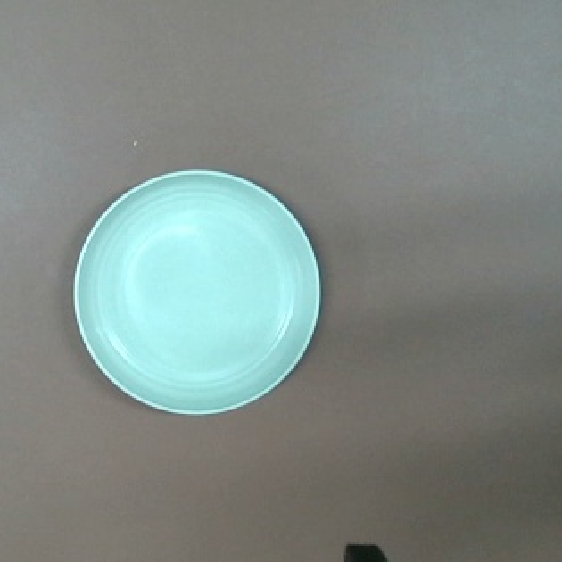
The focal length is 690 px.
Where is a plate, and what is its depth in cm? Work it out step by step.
Location: (197, 270)
Endpoints: (75, 291), (318, 291)
Apparent size = 318 − 75 = 243 px
Actual size ≈ 18.5 cm
Distance from the camera = focal length × actual size ÷ apparent size = 690 × 18.5 ÷ 243 = 52.5 cm
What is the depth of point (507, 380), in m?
0.547
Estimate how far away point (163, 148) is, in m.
0.527
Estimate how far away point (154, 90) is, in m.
0.519
